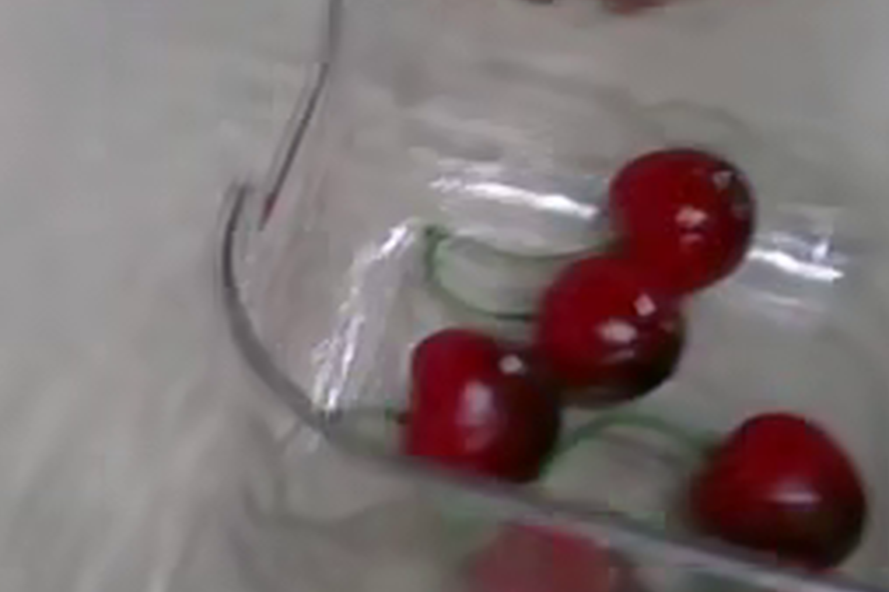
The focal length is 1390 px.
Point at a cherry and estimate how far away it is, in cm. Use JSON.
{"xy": [775, 488], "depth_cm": 23.9}
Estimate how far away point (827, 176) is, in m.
0.334
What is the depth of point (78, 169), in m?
0.312
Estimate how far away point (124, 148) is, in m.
0.318
